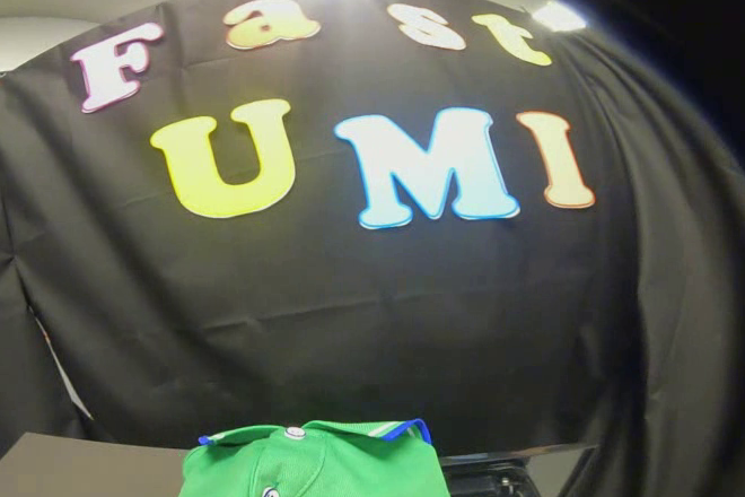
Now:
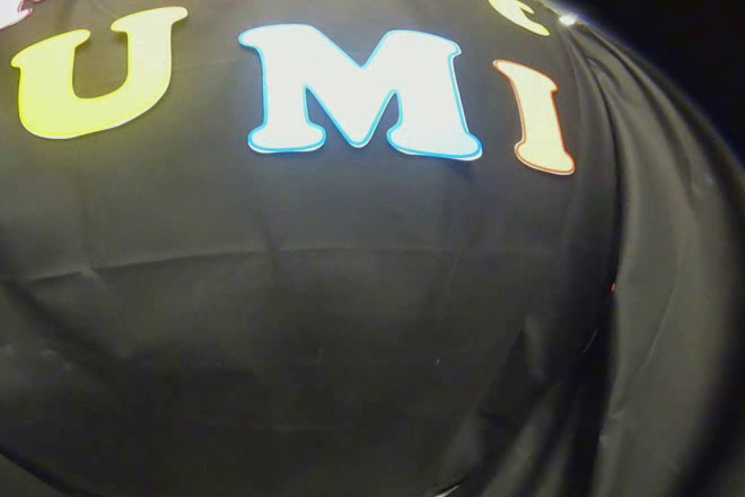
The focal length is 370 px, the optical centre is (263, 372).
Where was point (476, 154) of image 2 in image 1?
[516, 210]
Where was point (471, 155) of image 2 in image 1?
[512, 212]
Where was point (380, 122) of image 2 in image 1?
[447, 197]
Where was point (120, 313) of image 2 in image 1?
[277, 351]
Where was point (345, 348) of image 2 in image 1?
[444, 366]
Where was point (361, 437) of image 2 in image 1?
[462, 438]
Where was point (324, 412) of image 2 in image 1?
[432, 419]
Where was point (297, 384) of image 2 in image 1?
[411, 397]
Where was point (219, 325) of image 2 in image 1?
[353, 356]
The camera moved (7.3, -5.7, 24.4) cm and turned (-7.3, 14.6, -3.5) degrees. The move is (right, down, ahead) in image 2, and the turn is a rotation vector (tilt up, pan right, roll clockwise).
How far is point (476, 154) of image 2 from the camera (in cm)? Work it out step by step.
Same point in image 1: (516, 210)
Lens distortion: too large to triangulate
Depth ≈ 42.7 cm
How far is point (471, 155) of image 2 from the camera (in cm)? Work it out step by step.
Same point in image 1: (512, 212)
Lens distortion: too large to triangulate
Depth ≈ 43.1 cm
